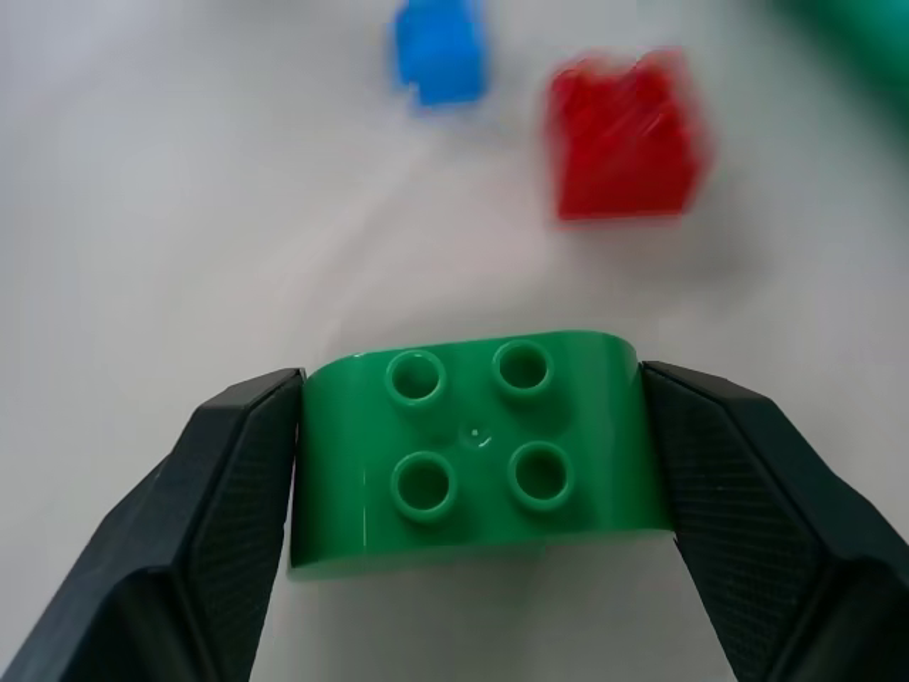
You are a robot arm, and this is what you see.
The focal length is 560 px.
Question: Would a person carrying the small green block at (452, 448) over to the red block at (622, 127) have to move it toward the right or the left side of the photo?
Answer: right

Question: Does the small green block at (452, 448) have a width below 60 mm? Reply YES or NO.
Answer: YES

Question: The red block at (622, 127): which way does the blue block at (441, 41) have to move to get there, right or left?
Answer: right

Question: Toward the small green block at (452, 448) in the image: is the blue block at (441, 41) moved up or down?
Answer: down

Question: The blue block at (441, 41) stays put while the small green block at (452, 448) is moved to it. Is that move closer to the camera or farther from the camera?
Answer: farther

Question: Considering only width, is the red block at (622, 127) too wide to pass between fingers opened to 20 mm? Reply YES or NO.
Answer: YES

